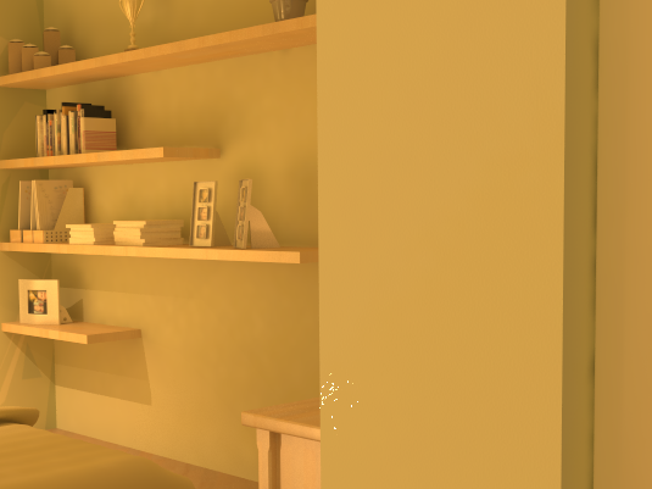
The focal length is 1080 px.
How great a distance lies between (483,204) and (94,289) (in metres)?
4.20

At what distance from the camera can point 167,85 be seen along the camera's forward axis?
4719 mm

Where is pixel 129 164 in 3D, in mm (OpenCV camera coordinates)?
(-901, -370, 4925)

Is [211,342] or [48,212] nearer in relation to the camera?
[211,342]

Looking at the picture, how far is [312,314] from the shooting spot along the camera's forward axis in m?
4.16

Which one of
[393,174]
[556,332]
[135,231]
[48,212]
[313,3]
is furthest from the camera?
[48,212]

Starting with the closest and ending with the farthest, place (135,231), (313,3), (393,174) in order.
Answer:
(393,174), (313,3), (135,231)

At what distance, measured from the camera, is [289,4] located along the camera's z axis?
12.7ft

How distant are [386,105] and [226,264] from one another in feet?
10.7

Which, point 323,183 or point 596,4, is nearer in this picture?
point 596,4

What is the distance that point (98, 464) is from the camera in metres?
2.96

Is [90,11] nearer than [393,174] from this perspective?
No

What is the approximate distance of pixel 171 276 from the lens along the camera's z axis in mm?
4754

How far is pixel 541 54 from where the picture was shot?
3.72ft

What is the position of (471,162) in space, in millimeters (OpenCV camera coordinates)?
(155, -88, 1198)

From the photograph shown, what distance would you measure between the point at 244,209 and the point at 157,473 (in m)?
1.36

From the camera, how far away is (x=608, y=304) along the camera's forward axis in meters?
1.16

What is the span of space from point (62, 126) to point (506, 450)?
401cm

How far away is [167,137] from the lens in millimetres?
4731

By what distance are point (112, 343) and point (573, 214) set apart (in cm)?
418

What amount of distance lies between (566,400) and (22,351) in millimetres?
4546

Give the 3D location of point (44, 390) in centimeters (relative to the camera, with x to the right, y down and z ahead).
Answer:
(-144, 75, 540)

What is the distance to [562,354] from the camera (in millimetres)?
1128
